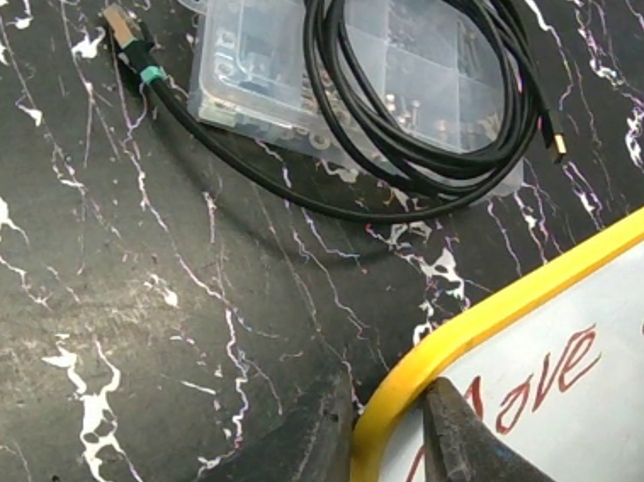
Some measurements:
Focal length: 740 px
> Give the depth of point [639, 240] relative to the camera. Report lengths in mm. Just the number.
179
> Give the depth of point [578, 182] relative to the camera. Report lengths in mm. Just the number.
537
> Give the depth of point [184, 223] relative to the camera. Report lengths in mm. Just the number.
375
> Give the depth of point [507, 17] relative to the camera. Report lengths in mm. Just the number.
465
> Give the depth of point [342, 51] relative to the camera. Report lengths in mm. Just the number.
395
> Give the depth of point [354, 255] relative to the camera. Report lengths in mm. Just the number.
418
